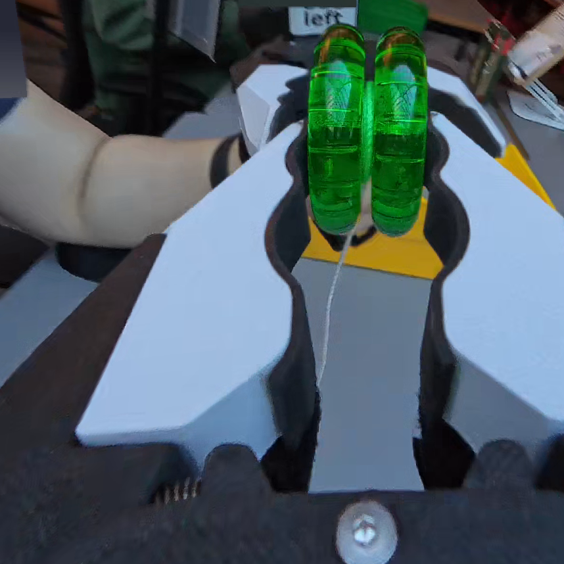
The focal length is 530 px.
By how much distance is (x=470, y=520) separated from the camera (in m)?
0.055

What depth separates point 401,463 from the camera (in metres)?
0.410

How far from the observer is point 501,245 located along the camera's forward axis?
0.086 m

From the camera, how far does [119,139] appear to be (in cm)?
49.8

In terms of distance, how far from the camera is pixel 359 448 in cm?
41.7

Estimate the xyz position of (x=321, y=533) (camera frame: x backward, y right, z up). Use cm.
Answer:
(-5.7, 0.5, -2.3)

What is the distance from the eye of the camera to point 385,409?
0.444 meters

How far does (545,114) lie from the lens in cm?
118.1

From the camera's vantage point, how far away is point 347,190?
0.403 ft

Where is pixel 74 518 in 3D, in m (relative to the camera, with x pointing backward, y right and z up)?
(-0.066, -0.020, -0.023)

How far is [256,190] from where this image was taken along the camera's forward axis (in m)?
0.104
